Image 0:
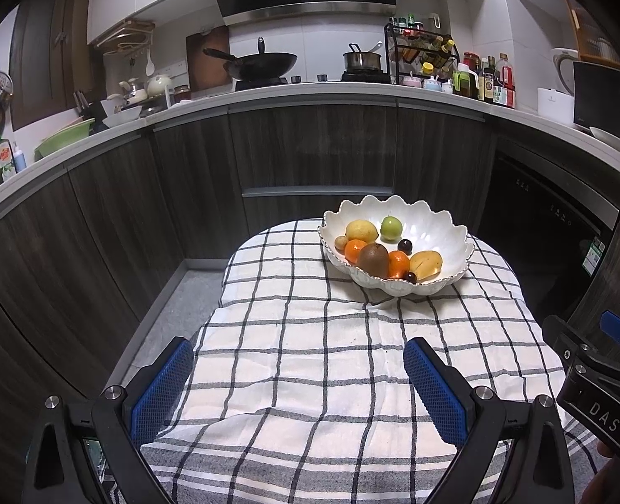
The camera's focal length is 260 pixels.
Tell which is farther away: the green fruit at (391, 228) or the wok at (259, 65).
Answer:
The wok.
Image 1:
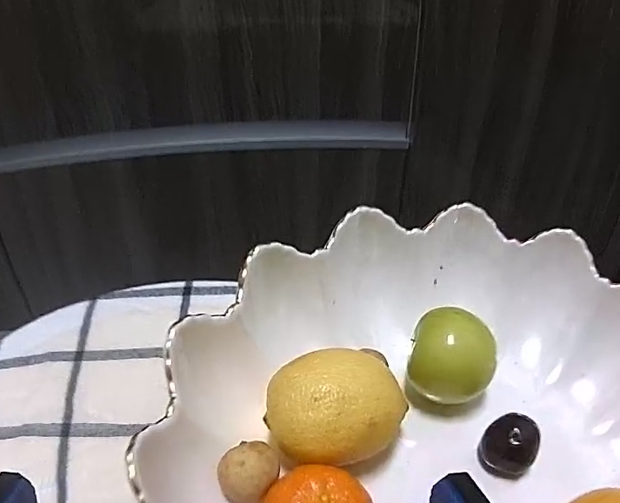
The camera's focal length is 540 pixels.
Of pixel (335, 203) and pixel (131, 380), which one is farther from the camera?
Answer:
Pixel (335, 203).
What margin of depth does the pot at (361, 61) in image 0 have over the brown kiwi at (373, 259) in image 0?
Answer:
461 mm.
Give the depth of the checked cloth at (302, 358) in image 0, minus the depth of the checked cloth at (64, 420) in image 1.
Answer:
53 mm.
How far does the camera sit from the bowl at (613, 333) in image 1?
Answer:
266 mm.
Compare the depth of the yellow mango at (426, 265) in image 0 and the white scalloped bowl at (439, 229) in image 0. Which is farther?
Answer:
The white scalloped bowl.
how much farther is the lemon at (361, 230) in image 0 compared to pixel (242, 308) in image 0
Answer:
80 mm.
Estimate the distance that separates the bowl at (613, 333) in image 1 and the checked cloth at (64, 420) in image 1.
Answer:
310 mm.
